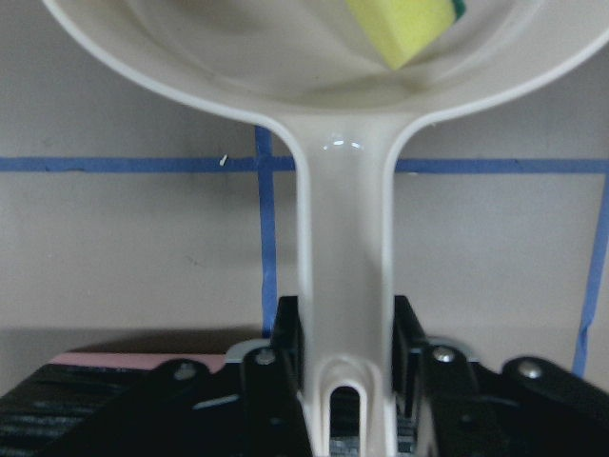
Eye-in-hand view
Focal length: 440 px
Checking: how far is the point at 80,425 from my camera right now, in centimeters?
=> 8.6 centimeters
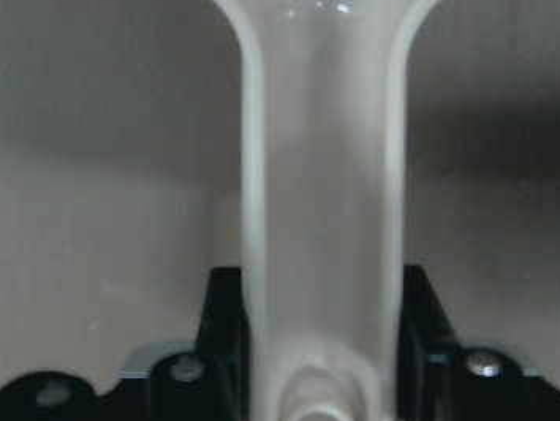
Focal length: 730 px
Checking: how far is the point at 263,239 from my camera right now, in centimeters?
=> 15.1 centimeters
